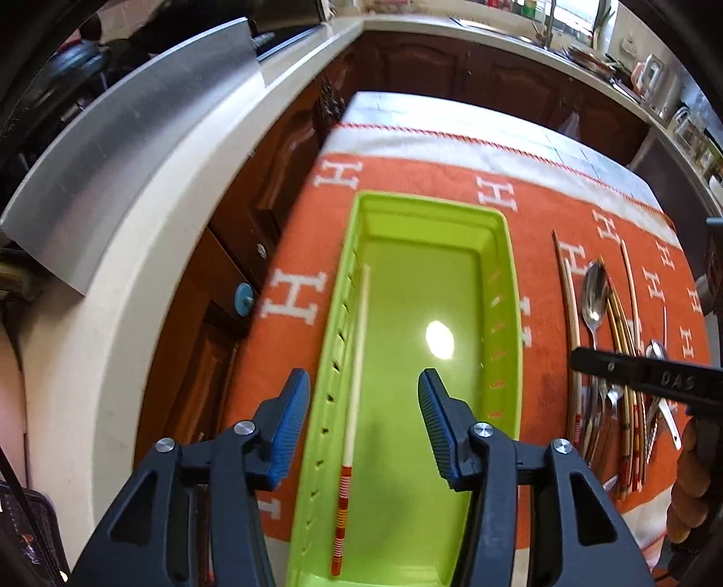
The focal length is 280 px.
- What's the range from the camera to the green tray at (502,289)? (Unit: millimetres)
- 180 mm
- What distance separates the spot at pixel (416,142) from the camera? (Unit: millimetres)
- 301 mm
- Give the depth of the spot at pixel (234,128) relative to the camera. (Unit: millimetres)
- 181 mm
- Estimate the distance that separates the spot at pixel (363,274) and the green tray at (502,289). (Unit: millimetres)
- 107 mm
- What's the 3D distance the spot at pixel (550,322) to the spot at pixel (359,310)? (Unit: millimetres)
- 166 mm
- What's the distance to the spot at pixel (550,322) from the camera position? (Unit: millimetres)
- 201 mm
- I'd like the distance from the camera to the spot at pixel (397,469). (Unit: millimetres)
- 163 mm
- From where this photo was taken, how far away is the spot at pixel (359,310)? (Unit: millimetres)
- 206 mm
